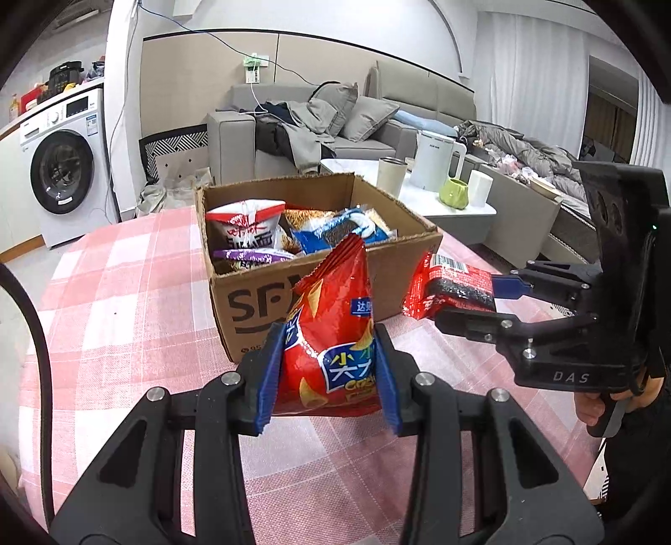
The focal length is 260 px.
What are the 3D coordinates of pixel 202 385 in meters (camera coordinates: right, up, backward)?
(-0.109, -0.108, -0.186)

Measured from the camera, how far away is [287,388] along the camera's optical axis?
9.8 centimetres

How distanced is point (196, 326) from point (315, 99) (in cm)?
172.7

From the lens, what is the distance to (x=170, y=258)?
1.043ft

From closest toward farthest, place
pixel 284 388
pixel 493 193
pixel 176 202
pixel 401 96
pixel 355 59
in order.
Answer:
pixel 284 388
pixel 493 193
pixel 176 202
pixel 355 59
pixel 401 96

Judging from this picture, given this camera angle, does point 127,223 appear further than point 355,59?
No

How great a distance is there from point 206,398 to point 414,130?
202.2 cm

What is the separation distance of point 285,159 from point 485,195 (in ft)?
3.282

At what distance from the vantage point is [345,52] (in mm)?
1728

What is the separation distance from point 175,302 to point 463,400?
29.1 centimetres

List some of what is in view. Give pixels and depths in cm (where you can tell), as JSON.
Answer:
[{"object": "pink checked tablecloth", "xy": [126, 302], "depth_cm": 24.1}, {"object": "white side table", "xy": [441, 208], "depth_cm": 80.1}, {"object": "washing machine", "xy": [63, 168]}, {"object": "kettle", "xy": [431, 159], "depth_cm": 88.3}, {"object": "grey sofa", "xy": [363, 149], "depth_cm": 154.0}, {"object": "red chip bag", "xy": [331, 336], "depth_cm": 9.9}]

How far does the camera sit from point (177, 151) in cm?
157.6

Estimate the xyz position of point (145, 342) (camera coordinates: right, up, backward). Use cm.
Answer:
(-18.7, -8.3, -20.7)

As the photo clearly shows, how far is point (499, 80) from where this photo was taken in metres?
2.237

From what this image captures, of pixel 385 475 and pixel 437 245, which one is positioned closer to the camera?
pixel 385 475

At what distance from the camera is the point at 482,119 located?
2.772m

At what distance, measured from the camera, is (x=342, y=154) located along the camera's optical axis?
1471 millimetres

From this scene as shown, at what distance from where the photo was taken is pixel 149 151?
1431 mm
